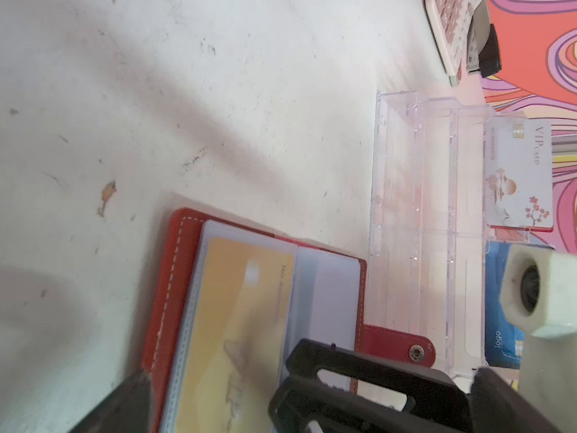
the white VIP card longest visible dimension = 3.4 inches.
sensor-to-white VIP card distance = 11.7 inches.
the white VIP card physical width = 2.2 inches.
